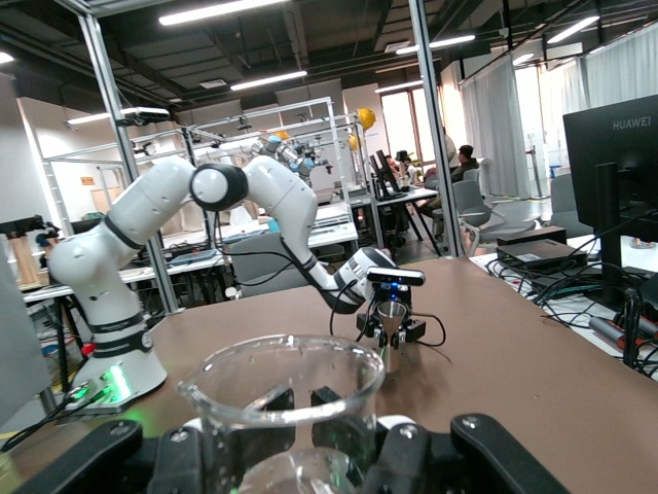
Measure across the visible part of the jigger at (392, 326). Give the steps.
True size ~ 15.2 cm
Edges: (392, 301), (392, 372)
Size in pixels = 372 - 301 = 71 px
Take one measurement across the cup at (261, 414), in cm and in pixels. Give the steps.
True size ~ 4.6 cm
Edges: (199, 414), (374, 414)
Size in pixels = 374 - 199 = 175 px
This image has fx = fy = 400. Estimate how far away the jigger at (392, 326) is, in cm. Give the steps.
Distance = focal length * true size / size in pixels = 400 * 15.2 / 71 = 85.6 cm
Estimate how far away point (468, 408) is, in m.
0.661
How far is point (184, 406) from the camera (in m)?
0.851
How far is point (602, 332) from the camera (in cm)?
79.3
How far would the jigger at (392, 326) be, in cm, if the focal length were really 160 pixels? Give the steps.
Distance = focal length * true size / size in pixels = 160 * 15.2 / 71 = 34.3 cm
